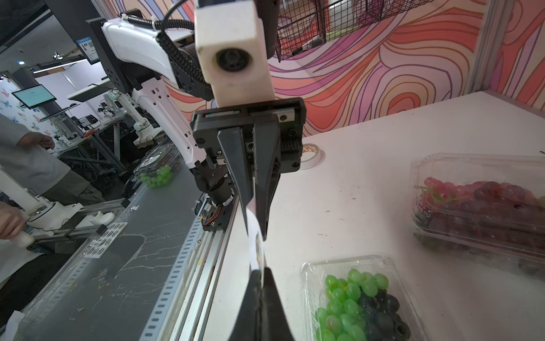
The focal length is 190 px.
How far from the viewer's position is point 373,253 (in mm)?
328

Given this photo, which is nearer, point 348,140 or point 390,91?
point 348,140

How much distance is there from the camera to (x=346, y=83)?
0.640m

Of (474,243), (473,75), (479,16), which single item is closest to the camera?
(474,243)

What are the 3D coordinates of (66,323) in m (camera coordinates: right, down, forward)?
(-0.449, 0.326, 0.435)

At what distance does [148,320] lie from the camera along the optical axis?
0.375 m

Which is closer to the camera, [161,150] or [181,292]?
[181,292]

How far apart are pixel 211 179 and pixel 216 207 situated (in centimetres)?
9.4

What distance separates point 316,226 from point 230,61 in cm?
36.6

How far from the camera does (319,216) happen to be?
41.8cm

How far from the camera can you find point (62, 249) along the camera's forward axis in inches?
28.84

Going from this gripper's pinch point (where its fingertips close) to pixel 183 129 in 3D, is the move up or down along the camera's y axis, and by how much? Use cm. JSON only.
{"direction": "up", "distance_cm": 13.9}

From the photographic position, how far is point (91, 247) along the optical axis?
62.3 cm

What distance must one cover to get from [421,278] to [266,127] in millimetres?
319

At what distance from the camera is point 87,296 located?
0.474m

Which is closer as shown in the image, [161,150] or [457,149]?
[457,149]

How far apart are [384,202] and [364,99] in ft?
1.331

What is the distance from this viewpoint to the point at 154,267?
18.49 inches

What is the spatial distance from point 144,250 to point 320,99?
70.6cm

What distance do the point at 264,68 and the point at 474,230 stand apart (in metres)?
0.350

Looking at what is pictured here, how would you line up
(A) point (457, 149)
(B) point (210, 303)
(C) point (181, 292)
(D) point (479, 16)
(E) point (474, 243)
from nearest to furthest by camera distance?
(E) point (474, 243), (B) point (210, 303), (C) point (181, 292), (A) point (457, 149), (D) point (479, 16)

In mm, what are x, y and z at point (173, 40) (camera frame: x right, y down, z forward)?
(-126, -168, 266)

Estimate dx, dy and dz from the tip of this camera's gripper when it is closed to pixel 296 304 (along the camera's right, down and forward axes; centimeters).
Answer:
(5.3, 15.4, 21.7)

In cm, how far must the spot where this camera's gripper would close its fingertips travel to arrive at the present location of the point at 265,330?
3.5

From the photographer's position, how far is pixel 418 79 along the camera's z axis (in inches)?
23.83

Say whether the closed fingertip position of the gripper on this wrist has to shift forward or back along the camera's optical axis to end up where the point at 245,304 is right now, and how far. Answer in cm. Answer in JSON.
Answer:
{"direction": "back", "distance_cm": 2.4}

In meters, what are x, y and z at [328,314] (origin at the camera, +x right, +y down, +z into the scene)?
(0.085, 0.176, 0.249)
